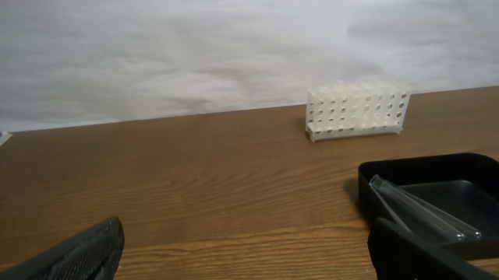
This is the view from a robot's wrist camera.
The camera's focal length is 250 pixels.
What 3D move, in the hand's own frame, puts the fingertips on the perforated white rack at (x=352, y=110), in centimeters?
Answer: Right 17.6 centimetres, then down 8.3 centimetres, then forward 38.2 centimetres.
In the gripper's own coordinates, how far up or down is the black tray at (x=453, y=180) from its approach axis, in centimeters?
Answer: Down 13.9 centimetres.
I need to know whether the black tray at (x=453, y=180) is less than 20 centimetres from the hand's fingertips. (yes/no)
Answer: No.
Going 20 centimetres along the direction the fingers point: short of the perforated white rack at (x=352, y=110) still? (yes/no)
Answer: Yes.
